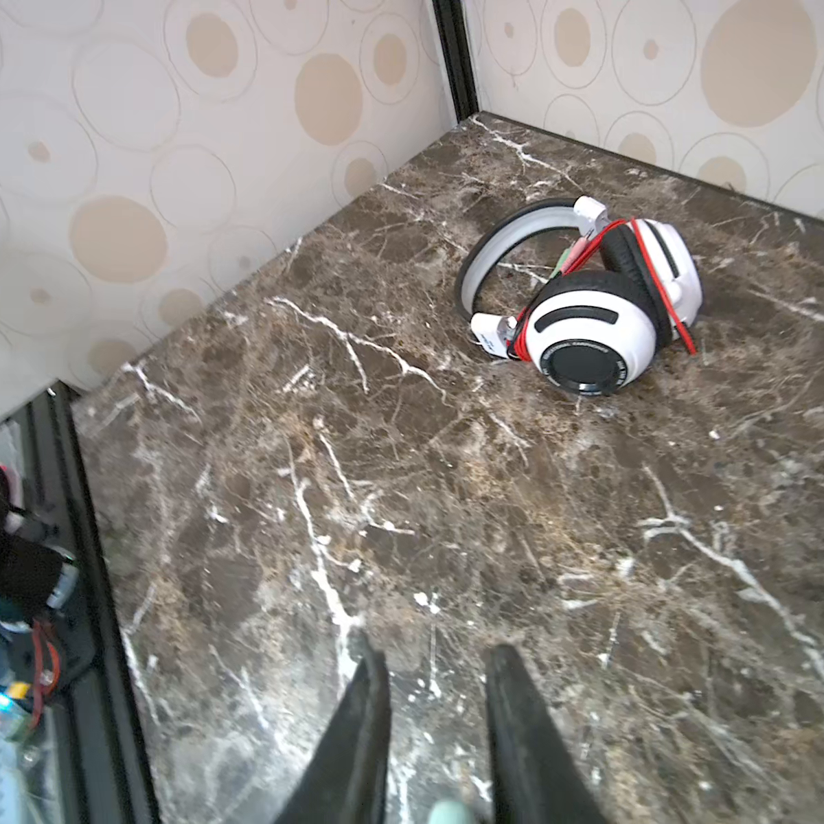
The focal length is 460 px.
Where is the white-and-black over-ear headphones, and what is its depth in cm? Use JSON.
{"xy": [594, 324], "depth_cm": 33.0}
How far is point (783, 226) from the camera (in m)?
0.447
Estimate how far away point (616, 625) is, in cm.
30.3
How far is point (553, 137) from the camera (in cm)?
63.8
